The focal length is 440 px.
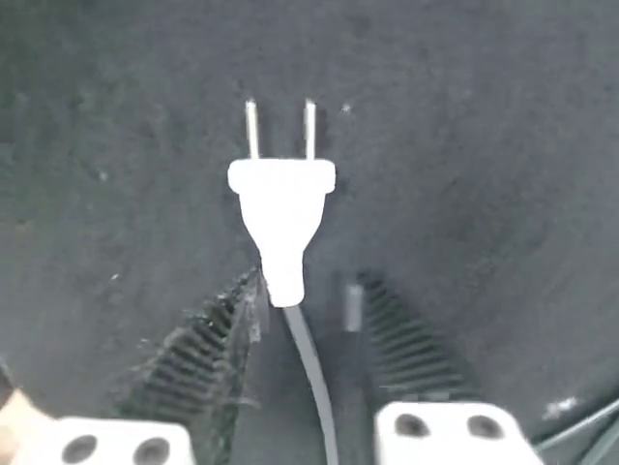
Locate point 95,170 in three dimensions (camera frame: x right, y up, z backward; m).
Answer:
(-0.050, 0.013, -0.105)

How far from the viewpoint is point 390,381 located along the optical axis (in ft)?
0.280

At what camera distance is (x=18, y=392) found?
0.412 feet

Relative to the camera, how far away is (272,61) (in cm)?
10.0

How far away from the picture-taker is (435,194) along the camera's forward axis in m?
0.117

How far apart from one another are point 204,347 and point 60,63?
0.068m

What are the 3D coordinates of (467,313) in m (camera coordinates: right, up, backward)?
(0.050, -0.026, -0.134)

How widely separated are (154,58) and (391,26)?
53 millimetres

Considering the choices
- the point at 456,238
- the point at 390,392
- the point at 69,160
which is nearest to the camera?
the point at 390,392

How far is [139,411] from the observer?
0.079m

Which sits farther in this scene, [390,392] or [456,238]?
[456,238]

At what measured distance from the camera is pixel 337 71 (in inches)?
4.02

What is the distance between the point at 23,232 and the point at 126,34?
0.179 feet

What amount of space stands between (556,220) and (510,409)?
7.0 cm

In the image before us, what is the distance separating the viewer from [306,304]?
0.414 ft

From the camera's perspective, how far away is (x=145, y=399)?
0.081 meters

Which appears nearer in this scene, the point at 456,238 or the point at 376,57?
the point at 376,57

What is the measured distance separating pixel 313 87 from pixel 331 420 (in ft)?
0.340

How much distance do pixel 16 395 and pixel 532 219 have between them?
0.508ft

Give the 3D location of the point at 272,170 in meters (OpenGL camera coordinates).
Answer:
(-0.008, 0.014, -0.106)

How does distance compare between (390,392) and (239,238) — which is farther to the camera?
(239,238)

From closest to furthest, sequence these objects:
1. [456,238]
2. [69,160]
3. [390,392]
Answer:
[390,392] < [69,160] < [456,238]

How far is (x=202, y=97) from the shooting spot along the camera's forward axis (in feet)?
0.331
